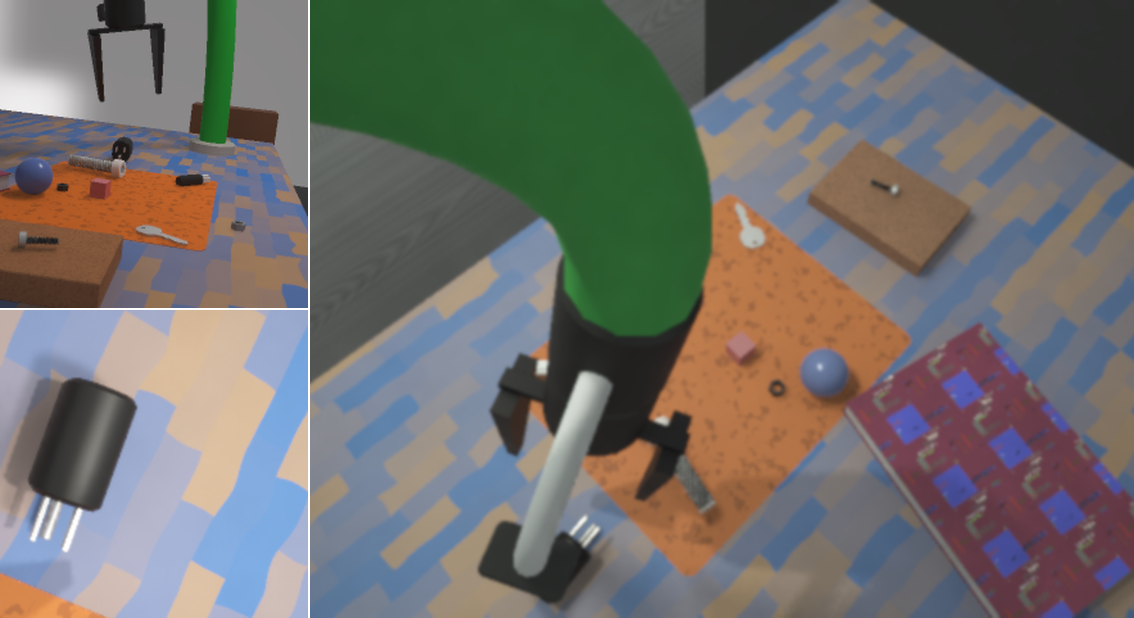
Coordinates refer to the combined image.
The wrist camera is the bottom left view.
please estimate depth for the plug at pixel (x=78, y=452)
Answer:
180 millimeters
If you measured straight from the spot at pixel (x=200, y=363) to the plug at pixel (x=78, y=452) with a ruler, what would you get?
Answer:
77 millimeters
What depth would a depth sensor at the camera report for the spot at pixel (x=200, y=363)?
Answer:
228 millimeters
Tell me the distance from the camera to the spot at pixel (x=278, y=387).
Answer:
240 millimeters
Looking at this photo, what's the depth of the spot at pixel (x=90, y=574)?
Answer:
220 millimeters
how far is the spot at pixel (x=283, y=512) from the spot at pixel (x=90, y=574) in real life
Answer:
93 millimeters
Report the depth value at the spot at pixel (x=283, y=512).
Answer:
246 millimeters
